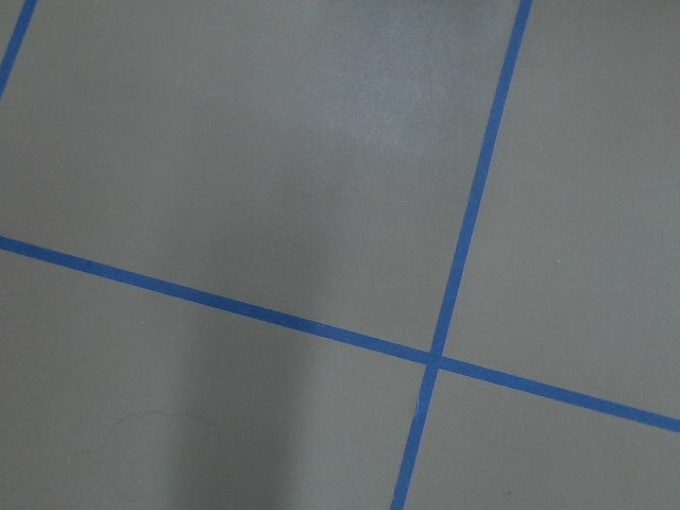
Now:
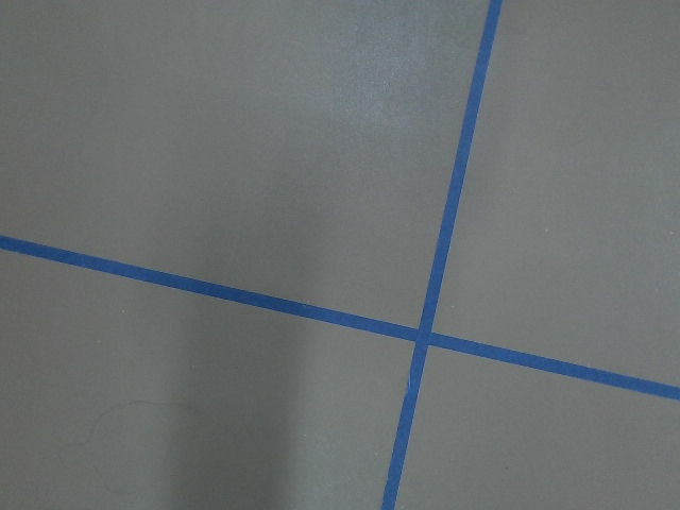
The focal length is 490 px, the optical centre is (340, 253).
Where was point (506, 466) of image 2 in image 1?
[510, 492]
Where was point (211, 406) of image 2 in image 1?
[223, 419]
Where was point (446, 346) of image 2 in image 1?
[456, 370]
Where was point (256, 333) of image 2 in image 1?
[270, 349]
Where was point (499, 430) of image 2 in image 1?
[505, 456]
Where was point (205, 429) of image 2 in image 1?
[215, 442]
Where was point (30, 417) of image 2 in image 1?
[43, 422]
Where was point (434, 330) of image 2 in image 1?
[444, 355]
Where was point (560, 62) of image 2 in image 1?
[576, 97]
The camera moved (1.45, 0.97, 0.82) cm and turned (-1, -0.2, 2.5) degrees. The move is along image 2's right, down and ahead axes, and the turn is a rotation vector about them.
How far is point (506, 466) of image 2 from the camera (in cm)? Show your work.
In image 1: (510, 492)
Lens distortion: small
With the camera's turn undone = (510, 492) rotated by (1, 0.2, -2.5) degrees = (521, 474)
Parallax in x = 521 − 506 = 15 px
Pixels from centre = 521 − 340 = 181 px
Depth = (focal length × move right − pixels from centre × move ahead) ÷ parallax = (490 × 1.45 − 181 × 0.82) ÷ 15 = (710.5 − 148.42) ÷ 15 = 562.08 ÷ 15 = 37.5 cm
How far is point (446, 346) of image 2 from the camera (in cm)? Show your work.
In image 1: (456, 370)
Lens distortion: small
With the camera's turn undone = (456, 370) rotated by (1, 0.2, -2.5) degrees = (462, 356)
Parallax in x = 462 − 446 = 16 px
Pixels from centre = 462 − 340 = 122 px
Depth = (focal length × move right − pixels from centre × move ahead) ÷ parallax = (490 × 1.45 − 122 × 0.82) ÷ 16 = (710.5 − 100.04) ÷ 16 = 610.46 ÷ 16 = 38.2 cm
